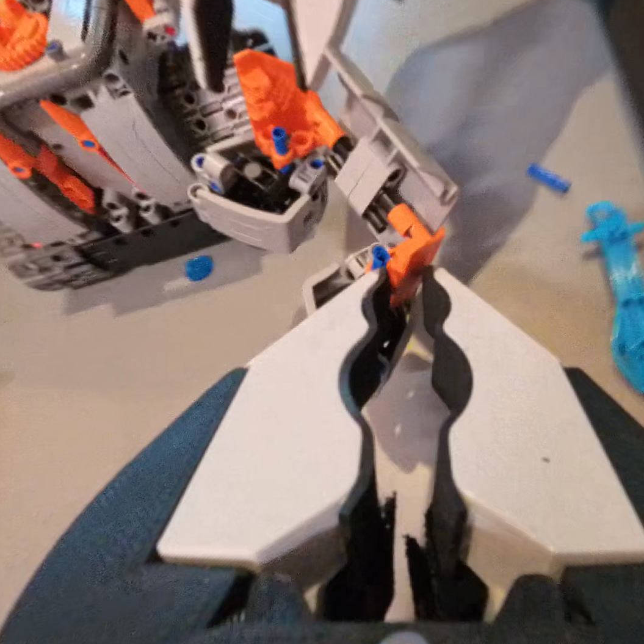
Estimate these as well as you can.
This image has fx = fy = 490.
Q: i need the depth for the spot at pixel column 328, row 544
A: 7.0 centimetres
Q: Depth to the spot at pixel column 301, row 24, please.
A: 14.1 centimetres
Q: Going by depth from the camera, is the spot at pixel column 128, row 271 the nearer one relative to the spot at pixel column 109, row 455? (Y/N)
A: N
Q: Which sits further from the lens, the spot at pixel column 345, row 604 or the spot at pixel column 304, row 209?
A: the spot at pixel column 345, row 604
